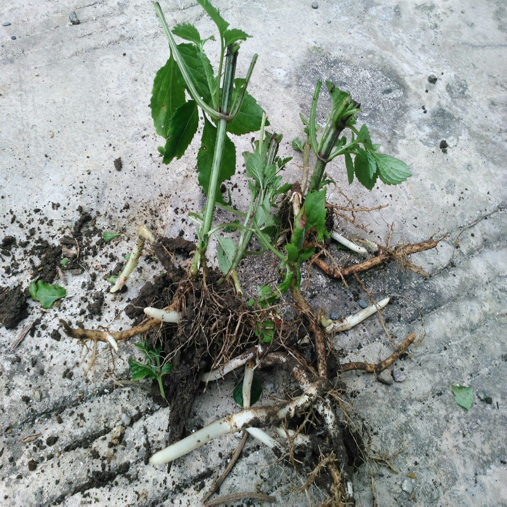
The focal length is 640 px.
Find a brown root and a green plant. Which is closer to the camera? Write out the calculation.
Brown root: at (380, 258), depth ≈ 52.3 cm
Green plant: at (150, 365), depth ≈ 45.2 cm
Depths: 45.2 < 52.3
Closer to the camera: green plant
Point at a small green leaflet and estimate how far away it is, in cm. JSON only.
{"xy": [208, 159], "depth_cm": 46.0}
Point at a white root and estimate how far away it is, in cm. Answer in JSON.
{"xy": [237, 424], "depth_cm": 44.0}
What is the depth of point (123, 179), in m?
0.555
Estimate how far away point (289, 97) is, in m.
0.623
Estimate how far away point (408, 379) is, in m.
0.502
